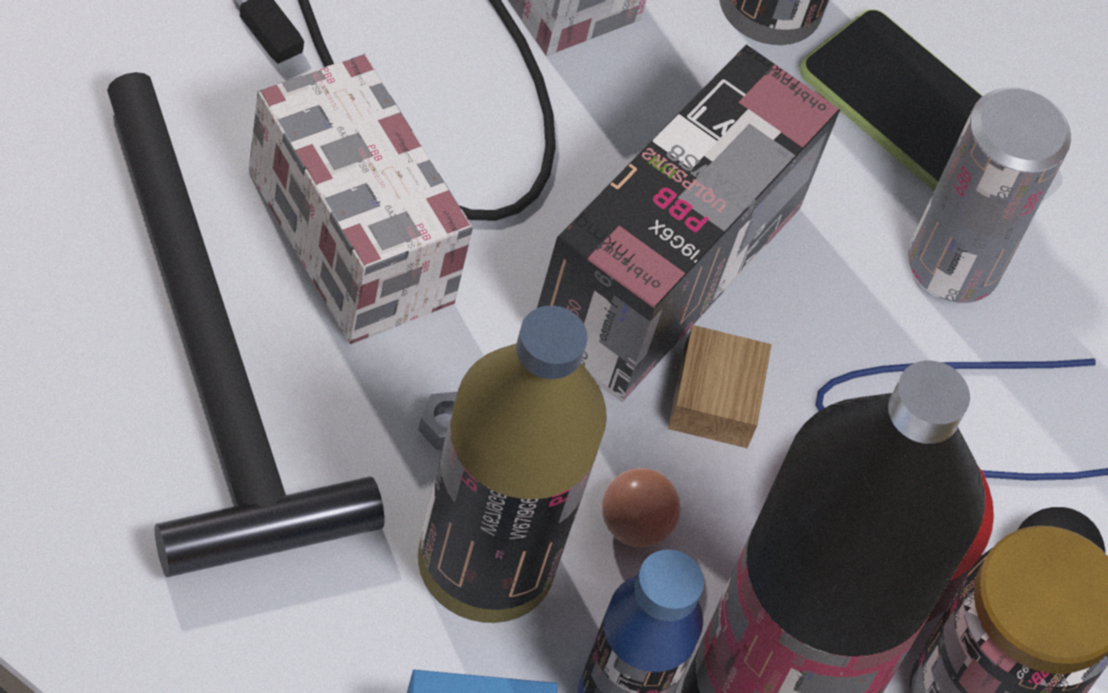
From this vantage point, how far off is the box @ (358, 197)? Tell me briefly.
About 1.47 m from the camera.
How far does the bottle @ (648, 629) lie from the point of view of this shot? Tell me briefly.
Roughly 1.34 m from the viewpoint.
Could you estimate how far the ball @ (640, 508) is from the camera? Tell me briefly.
Close to 1.45 m.
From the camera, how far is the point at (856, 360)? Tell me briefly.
About 1.56 m.
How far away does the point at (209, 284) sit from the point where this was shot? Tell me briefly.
Roughly 1.49 m.
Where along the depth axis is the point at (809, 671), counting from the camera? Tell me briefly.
Roughly 1.30 m from the viewpoint.
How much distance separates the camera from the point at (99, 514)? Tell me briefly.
Estimated at 1.44 m.
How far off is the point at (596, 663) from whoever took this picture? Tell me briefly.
Roughly 1.38 m.
